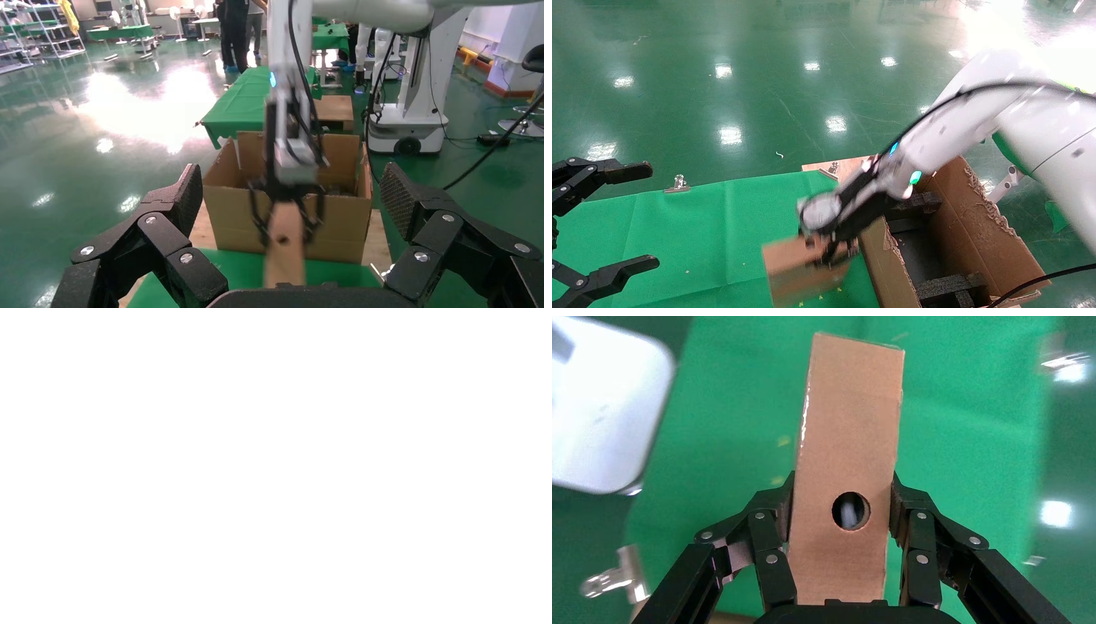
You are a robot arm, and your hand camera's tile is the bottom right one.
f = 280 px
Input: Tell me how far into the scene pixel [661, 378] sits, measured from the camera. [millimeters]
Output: 388 millimeters
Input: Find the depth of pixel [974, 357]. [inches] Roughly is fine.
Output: 17 inches
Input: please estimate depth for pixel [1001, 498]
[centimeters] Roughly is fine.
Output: 41 centimeters
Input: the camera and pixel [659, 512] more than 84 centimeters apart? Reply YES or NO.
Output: NO
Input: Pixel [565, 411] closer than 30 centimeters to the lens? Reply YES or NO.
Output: NO
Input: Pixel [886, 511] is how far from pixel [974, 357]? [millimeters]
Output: 398 millimeters
